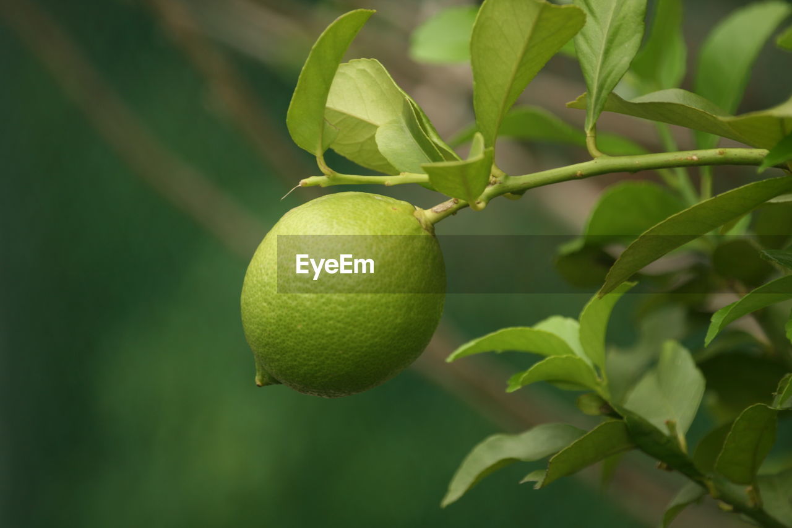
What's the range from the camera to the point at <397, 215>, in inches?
Roughly 13.9 in from the viewpoint.
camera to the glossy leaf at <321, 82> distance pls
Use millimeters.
Depth: 332 mm.
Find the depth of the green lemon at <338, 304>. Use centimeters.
I'd say 33.9 cm.
